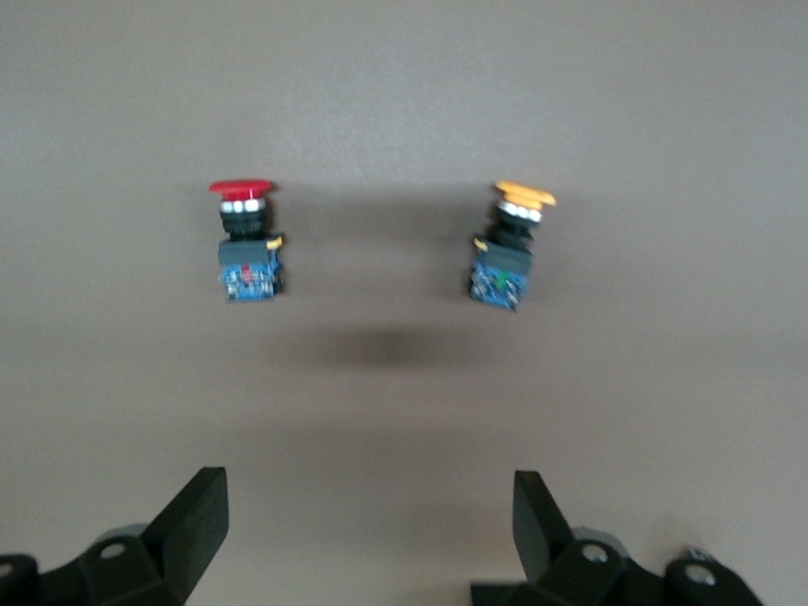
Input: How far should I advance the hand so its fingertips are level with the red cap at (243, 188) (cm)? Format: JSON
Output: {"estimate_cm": 15.5}
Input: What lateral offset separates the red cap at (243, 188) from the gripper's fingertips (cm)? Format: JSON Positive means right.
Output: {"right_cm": -9.0}
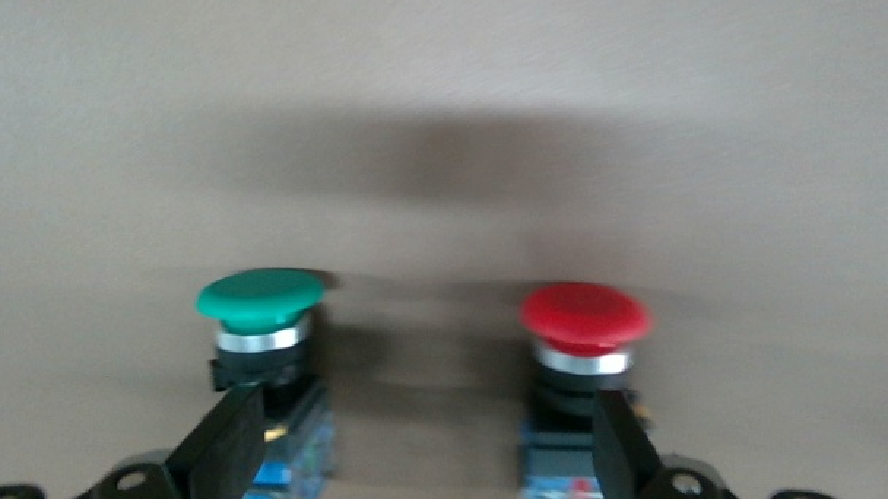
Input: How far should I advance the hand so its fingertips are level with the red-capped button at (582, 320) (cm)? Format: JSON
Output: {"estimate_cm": 0.7}
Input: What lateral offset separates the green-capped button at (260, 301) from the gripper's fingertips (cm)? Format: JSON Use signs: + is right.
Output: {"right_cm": -5.3}
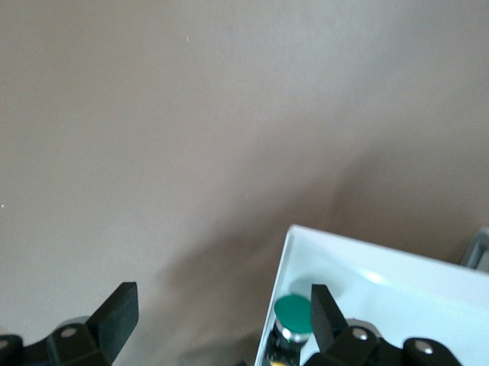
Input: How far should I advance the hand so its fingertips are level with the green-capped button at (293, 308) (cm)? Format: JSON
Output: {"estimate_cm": 6.5}
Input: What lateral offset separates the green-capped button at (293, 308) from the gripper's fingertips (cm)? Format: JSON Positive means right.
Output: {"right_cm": 4.8}
